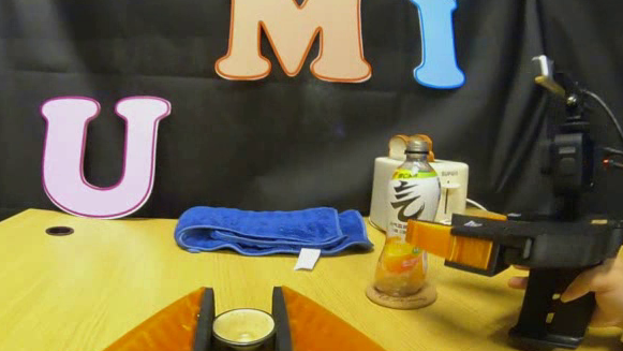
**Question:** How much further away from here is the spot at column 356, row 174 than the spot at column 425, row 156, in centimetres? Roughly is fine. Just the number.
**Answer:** 41

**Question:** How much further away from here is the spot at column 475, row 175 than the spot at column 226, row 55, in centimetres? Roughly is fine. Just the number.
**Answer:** 18

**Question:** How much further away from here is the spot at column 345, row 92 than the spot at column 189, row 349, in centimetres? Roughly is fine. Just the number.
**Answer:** 65

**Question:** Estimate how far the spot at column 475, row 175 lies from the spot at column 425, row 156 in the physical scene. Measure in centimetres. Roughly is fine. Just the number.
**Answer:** 56

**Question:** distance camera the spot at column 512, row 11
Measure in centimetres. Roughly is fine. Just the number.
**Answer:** 82

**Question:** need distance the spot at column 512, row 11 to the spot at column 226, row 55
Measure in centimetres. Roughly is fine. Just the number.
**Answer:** 88

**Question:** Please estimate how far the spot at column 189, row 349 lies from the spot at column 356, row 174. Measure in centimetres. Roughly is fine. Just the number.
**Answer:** 70

